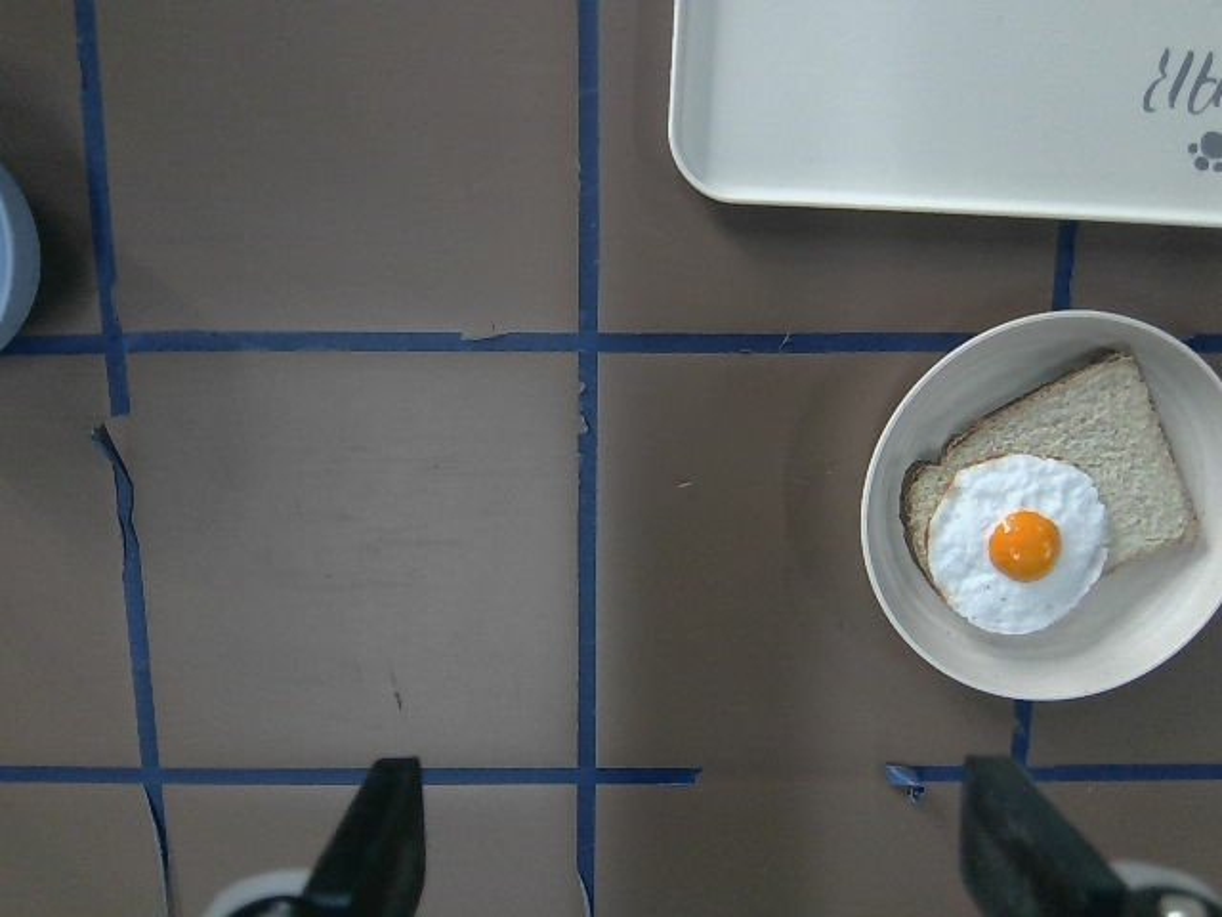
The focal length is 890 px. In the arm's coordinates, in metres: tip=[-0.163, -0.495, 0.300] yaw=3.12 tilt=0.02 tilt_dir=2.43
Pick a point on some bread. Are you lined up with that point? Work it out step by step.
Bread: at (1093, 419)
Spot straight below the gripper: (634, 497)
Offset right in the image ≈ 0.229 m
Offset up in the image ≈ 0.038 m
Image right, in the arm's axes = (cos(yaw), sin(yaw)) = (cos(3.12), sin(3.12)) = (-1.000, 0.022)
Image up, in the arm's axes = (-sin(yaw), cos(yaw)) = (-0.022, -1.000)
Move = offset right * image right + offset up * image up = 0.229 * (-1.000, 0.022) + 0.038 * (-0.022, -1.000) = (-0.230, -0.033) m
New position = tip + move = (-0.163, -0.495) + (-0.230, -0.033) = (-0.393, -0.528) m
Length of the move = sqrt((-0.230)^2 + (-0.033)^2) = 0.232 m
Lined up (within 0.02 m)? 0.232 >= 0.02, so no
